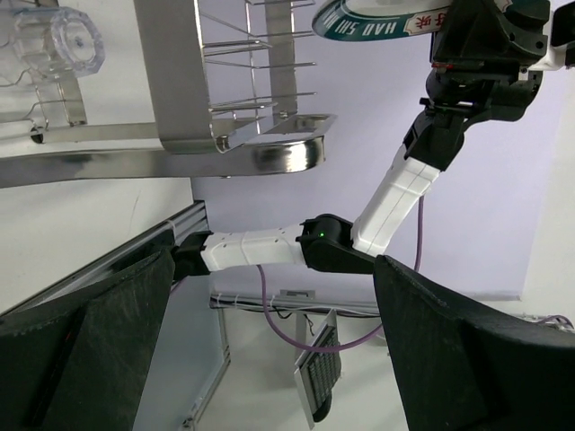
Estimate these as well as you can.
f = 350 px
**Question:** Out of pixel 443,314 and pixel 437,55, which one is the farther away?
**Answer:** pixel 437,55

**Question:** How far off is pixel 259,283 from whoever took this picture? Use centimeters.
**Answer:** 103.6

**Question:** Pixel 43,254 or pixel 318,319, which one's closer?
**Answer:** pixel 43,254

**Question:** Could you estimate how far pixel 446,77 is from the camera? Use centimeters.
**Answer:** 40.8

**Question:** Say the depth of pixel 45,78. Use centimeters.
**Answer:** 39.9

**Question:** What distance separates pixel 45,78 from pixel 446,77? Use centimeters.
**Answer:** 46.5

